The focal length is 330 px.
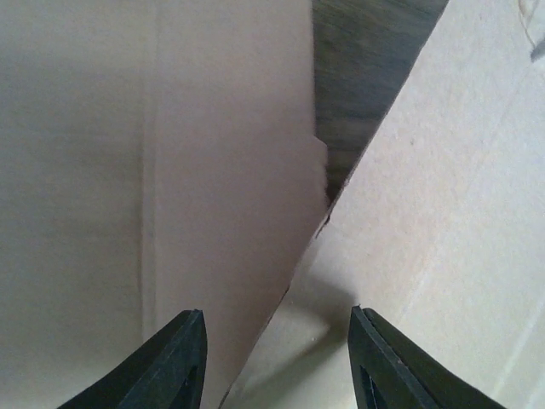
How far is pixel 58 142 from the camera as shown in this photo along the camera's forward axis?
4.34 inches

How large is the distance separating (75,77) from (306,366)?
0.403 ft

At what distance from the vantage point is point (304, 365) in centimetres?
10.3

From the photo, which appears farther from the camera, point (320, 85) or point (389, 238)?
point (320, 85)

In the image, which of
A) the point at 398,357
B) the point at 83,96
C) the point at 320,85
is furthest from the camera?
the point at 320,85

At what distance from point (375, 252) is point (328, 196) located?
0.165 ft

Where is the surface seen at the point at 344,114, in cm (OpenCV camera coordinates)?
(3.3, -4.4, 15.9)

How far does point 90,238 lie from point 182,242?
3.0 cm

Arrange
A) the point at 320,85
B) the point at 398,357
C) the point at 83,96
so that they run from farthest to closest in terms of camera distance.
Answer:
the point at 320,85
the point at 83,96
the point at 398,357

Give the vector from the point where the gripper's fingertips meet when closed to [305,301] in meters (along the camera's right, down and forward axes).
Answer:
(0.008, -0.007, 0.004)

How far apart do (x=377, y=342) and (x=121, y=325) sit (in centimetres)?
8.8

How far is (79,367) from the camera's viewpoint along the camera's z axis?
0.11 metres

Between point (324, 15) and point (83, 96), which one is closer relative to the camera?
point (83, 96)

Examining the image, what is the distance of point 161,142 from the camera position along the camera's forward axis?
122mm

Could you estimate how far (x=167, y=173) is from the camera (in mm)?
122

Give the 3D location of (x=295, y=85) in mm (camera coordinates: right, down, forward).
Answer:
(9, -54, 149)

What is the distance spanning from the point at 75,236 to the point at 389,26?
0.576 ft

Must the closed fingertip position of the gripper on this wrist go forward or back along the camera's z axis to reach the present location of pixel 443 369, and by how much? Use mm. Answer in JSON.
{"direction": "back", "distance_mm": 36}

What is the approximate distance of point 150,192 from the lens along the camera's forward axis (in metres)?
0.12

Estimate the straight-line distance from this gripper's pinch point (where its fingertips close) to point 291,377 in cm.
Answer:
2.0

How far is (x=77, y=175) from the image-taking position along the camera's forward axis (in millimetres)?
112

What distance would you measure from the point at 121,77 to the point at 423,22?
0.16 m

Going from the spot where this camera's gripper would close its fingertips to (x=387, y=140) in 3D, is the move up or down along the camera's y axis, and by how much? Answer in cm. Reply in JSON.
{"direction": "up", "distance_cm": 5.6}

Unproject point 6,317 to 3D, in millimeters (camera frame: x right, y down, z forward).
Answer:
(-84, 34, 103)

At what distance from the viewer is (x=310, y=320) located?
100mm

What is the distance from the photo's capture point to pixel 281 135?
0.14 m
